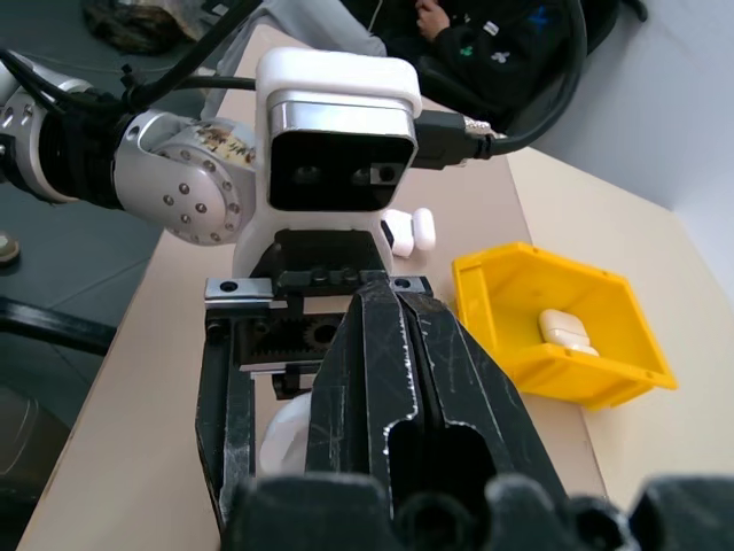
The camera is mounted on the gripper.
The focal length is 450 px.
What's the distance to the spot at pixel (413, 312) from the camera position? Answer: 7.8cm
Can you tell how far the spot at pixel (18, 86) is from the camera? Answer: 22.7cm
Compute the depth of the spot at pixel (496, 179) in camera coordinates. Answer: 62.8cm
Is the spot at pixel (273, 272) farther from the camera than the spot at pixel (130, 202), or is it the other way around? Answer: The spot at pixel (130, 202)
